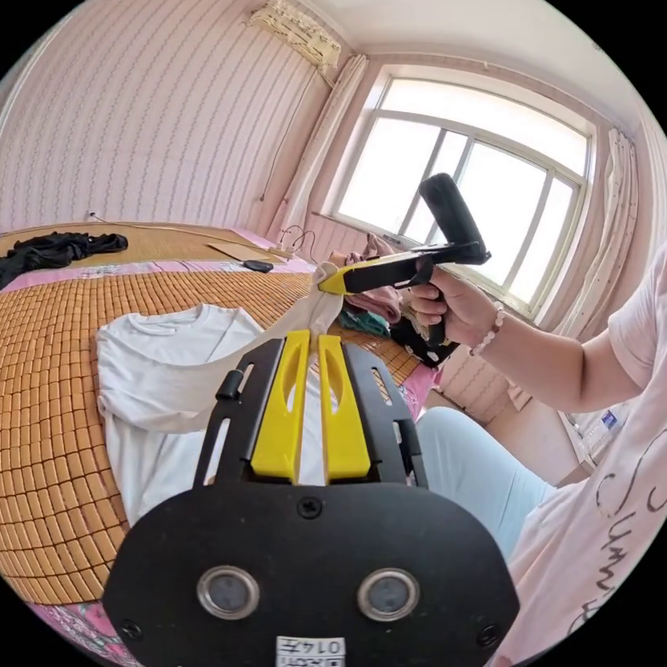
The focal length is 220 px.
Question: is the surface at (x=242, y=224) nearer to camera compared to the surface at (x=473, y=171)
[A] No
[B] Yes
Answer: A

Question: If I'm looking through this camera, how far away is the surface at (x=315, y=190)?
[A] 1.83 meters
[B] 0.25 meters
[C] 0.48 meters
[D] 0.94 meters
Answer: A

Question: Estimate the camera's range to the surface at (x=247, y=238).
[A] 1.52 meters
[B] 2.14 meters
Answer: A

